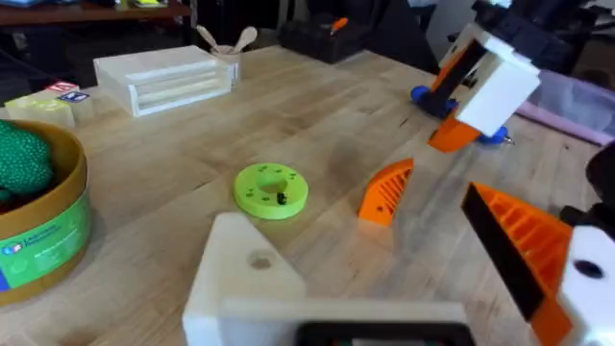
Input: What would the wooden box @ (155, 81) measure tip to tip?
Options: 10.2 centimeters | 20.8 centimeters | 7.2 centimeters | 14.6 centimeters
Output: 20.8 centimeters
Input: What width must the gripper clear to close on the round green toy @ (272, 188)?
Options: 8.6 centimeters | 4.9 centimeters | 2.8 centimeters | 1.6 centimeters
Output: 8.6 centimeters
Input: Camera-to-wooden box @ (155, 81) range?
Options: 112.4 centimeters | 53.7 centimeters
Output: 53.7 centimeters
